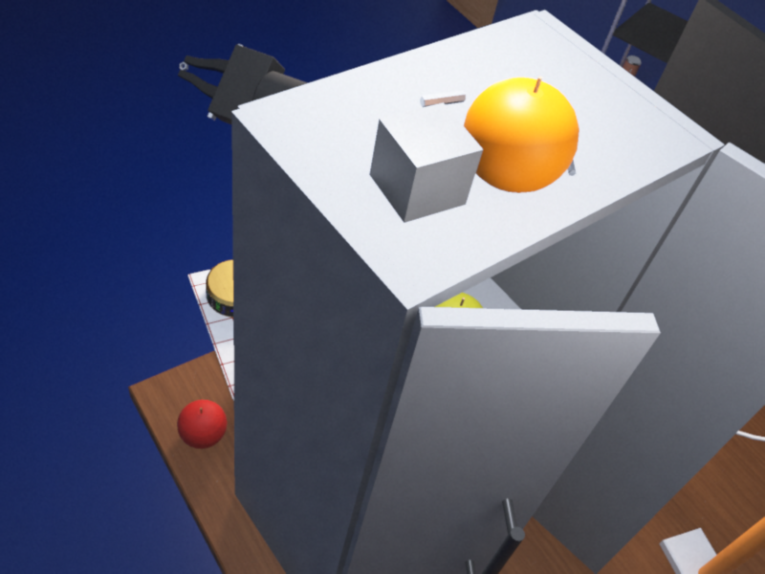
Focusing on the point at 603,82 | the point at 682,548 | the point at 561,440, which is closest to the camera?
the point at 561,440

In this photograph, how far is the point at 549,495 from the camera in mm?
931

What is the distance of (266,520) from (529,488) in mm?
385

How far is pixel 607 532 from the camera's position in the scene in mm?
885

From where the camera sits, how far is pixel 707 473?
3.490 ft

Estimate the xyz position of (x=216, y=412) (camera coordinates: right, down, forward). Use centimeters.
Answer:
(-20.3, 15.4, 95.9)

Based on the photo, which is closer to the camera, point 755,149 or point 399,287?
point 399,287

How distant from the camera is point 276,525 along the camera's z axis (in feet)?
2.768

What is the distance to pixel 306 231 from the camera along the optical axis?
489 mm

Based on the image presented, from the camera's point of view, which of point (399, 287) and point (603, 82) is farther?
point (603, 82)

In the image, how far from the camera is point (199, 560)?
154.4 cm

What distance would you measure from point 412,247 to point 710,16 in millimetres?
917

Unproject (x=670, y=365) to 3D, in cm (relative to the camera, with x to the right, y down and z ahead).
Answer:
(25.5, 7.0, 69.4)

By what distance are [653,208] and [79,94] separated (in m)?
2.143

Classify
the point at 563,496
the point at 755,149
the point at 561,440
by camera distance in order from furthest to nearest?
the point at 755,149
the point at 563,496
the point at 561,440

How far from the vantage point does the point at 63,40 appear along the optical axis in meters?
2.518

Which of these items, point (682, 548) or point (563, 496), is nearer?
point (563, 496)

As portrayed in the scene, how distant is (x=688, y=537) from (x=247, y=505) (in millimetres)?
549

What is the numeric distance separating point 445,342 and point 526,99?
0.487 feet

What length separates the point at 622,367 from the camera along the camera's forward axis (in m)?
0.467

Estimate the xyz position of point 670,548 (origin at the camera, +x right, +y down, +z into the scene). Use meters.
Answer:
(0.356, 0.323, 0.970)

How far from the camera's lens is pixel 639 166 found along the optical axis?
532 millimetres

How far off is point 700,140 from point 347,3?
2.541m
